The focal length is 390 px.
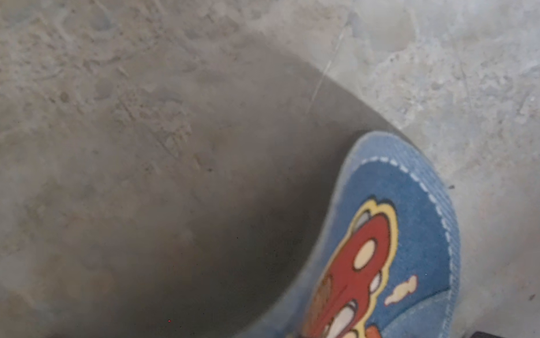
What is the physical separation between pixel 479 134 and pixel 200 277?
0.10 m

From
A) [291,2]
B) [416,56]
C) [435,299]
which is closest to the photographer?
[291,2]

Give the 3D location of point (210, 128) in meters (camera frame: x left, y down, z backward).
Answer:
(0.014, -0.008, -0.086)

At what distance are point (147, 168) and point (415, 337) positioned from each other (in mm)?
117

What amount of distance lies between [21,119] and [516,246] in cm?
18.4

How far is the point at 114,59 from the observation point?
0.07m

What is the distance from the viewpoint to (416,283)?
14.1 cm

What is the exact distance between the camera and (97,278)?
86 mm

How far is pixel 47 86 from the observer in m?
0.06

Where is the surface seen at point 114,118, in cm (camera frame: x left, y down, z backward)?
(3.1, -0.9, -7.3)

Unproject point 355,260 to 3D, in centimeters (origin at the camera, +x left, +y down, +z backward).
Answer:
(-2.1, 2.2, -11.3)

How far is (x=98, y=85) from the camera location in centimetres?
6.9

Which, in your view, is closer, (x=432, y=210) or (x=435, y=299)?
(x=432, y=210)

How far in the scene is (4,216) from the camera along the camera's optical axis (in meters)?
0.07

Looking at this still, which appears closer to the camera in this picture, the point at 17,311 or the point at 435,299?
the point at 17,311

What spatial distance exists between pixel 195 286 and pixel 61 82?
60 mm

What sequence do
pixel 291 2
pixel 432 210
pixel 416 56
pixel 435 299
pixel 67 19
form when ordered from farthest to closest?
1. pixel 435 299
2. pixel 432 210
3. pixel 416 56
4. pixel 291 2
5. pixel 67 19

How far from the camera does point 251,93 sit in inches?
3.46

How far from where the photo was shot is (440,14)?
0.355 ft

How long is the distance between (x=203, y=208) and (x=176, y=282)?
0.02 m

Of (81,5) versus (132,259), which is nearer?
(81,5)

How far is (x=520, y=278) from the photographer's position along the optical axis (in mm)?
194

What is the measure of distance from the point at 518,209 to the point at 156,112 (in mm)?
147
